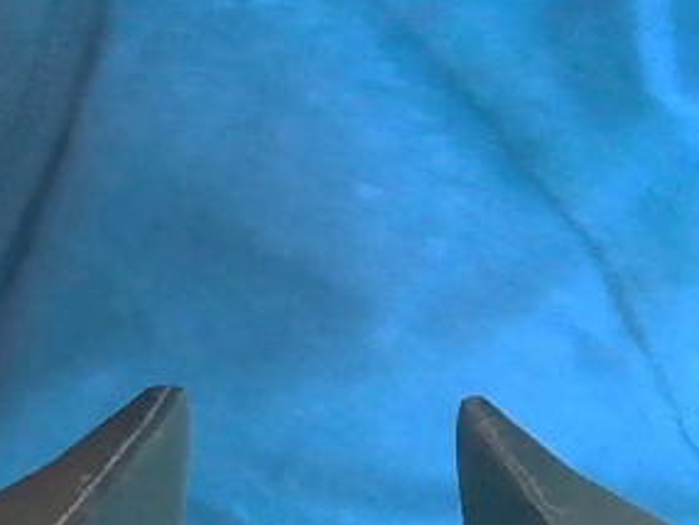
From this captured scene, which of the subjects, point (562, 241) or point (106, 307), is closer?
point (106, 307)

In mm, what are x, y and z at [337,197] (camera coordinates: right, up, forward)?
(-2, 11, 169)

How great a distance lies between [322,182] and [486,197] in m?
0.033

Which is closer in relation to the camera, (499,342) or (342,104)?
(342,104)

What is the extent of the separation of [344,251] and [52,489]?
0.083 meters

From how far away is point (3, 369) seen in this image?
0.159 m

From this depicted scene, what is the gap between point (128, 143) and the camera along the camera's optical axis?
155 millimetres

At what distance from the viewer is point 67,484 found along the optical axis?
3.96 inches

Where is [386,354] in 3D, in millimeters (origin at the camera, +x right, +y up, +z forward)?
(7, -18, 183)

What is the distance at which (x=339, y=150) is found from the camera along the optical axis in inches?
6.57

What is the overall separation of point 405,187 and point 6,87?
7.0cm

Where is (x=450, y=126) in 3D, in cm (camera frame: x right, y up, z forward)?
(1.8, 2.4, 17.5)

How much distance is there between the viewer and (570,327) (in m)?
0.198

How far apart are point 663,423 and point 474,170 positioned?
3.14 inches

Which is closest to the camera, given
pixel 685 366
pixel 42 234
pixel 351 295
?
pixel 42 234

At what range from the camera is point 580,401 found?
205 mm

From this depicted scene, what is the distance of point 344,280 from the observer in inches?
6.89

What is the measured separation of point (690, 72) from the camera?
180 millimetres

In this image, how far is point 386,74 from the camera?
0.167 metres

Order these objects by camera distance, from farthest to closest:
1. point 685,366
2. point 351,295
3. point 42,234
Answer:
point 685,366, point 351,295, point 42,234

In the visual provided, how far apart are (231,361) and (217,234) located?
0.080 feet

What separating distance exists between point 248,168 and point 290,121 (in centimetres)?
1.0

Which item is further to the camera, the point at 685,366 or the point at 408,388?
the point at 685,366
